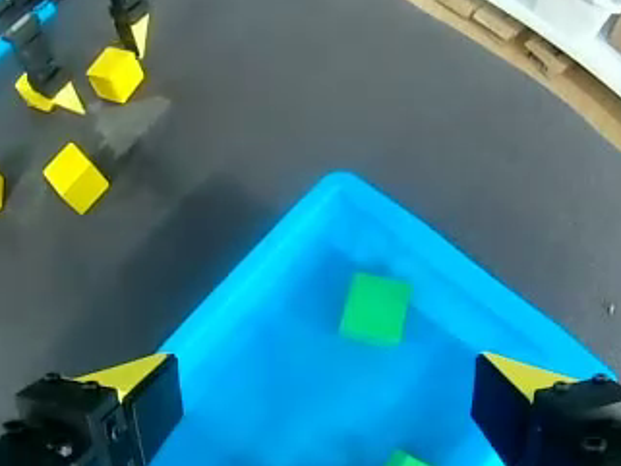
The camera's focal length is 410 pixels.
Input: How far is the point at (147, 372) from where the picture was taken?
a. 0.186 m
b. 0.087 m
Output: b
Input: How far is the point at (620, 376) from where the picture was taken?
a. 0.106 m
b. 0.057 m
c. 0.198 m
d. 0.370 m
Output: c
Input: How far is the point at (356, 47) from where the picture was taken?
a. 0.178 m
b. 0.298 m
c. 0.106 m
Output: b
